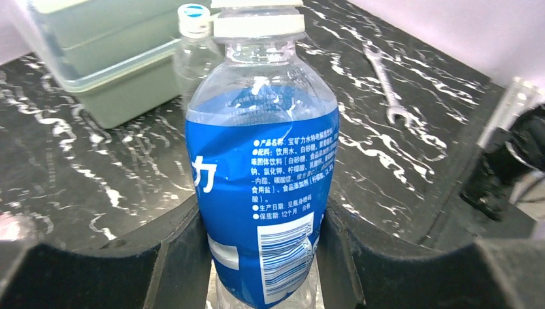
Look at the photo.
Prompt: How far from the camera would you say the surface at column 181, row 215 is in metres?
Response: about 0.10m

Prompt: How far into the scene is the surface at column 204, row 55, counting from the camera in metres?
Response: about 0.33m

Prompt: For this image, determine the depth of the surface at column 352, row 203. I need it in metres.
Response: about 0.44m

Prompt: The surface at column 28, row 57 — depth in metres?
Response: about 0.51m

